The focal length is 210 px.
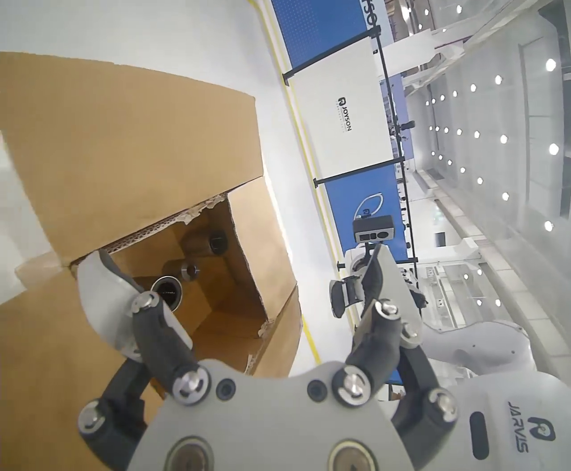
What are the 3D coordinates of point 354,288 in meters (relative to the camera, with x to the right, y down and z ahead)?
(0.141, 0.084, 0.366)

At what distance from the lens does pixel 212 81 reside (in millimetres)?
1452

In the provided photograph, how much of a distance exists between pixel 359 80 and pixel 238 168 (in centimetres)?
278.0

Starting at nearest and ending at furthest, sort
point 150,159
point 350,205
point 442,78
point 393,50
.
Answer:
point 150,159 < point 350,205 < point 393,50 < point 442,78

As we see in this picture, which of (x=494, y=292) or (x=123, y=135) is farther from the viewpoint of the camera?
(x=494, y=292)

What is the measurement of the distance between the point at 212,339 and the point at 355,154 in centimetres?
287.7

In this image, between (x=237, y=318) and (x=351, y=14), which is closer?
(x=237, y=318)

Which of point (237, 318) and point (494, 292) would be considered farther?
point (494, 292)

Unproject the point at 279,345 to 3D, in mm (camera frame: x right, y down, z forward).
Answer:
(11, 179, 358)

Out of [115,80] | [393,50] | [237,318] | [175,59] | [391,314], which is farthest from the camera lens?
[393,50]

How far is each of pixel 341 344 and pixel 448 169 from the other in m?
6.776

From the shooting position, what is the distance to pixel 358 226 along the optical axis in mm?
372

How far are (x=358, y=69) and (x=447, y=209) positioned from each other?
574.1cm

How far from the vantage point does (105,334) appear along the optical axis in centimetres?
7.8

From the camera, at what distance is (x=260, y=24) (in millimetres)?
2207

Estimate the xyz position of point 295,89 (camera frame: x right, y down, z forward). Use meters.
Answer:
(0.284, -1.866, 2.600)

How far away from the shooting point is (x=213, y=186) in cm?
24.5

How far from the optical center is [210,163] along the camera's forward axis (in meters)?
0.235

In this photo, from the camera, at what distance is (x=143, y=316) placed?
7.5 cm

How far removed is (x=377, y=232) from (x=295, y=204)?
2.151m

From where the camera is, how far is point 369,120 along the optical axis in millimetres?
2428

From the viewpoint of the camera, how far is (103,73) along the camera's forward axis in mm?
126

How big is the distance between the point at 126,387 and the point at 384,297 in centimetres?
10.8
